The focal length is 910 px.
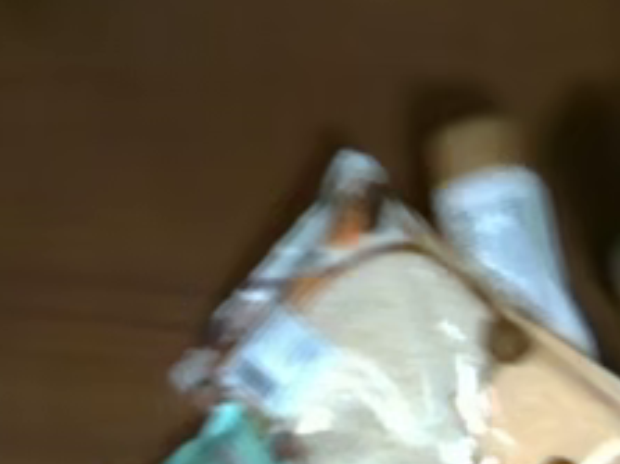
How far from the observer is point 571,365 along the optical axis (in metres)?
0.402

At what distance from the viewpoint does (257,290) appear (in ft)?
1.517

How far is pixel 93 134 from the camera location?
1.679ft

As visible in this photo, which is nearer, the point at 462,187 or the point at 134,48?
the point at 462,187

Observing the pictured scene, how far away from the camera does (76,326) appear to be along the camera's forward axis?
488mm

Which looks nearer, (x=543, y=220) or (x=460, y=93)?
(x=543, y=220)

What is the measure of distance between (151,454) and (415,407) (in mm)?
146

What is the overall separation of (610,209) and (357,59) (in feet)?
0.505

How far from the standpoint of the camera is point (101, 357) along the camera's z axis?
48.3cm

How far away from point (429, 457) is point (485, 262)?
0.308 feet

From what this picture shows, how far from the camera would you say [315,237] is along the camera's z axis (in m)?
0.453

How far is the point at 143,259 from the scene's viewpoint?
49.2 centimetres

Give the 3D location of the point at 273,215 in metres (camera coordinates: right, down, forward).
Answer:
(-0.020, -0.008, 0.488)

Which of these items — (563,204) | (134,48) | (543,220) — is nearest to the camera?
(543,220)

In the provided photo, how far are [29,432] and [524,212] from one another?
0.283 metres

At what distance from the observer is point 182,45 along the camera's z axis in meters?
0.516

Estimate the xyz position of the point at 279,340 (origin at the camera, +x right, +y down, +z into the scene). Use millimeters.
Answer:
(-16, 55, 449)

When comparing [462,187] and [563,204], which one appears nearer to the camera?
[462,187]

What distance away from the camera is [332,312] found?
442 mm

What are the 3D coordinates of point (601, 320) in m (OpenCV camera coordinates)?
(0.145, 0.045, 0.455)

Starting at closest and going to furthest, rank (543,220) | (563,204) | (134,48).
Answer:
1. (543,220)
2. (563,204)
3. (134,48)

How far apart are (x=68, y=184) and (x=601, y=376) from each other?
29.9 centimetres

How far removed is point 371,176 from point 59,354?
0.640 feet
